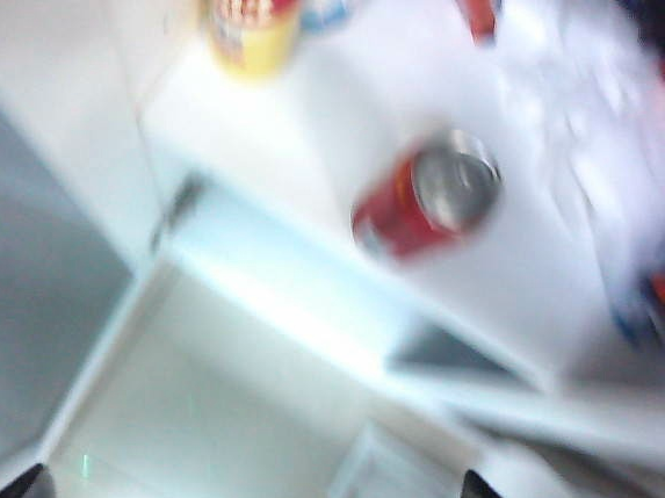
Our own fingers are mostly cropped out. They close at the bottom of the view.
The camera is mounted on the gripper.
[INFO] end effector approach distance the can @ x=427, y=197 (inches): 9
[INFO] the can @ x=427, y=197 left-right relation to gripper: right
